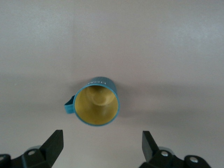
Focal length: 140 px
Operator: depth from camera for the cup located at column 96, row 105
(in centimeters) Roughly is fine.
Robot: 34 centimeters
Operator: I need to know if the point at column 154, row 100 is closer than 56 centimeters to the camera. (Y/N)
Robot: Y
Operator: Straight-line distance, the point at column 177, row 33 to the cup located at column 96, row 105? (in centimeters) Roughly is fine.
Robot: 25 centimeters
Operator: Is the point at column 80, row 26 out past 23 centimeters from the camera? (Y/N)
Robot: Y
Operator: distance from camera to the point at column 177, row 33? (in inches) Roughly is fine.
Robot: 12 inches
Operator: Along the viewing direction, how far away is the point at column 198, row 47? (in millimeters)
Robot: 308 millimeters
